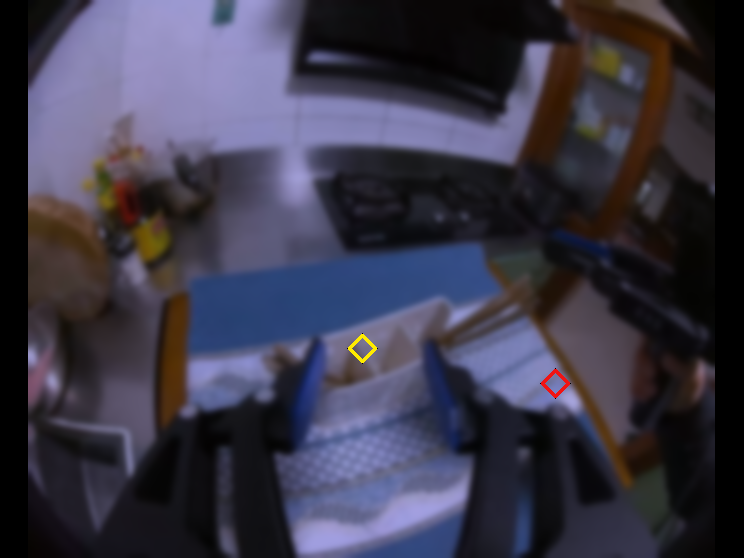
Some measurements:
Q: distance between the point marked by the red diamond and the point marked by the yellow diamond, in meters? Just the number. 0.417
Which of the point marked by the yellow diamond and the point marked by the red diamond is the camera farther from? point marked by the red diamond
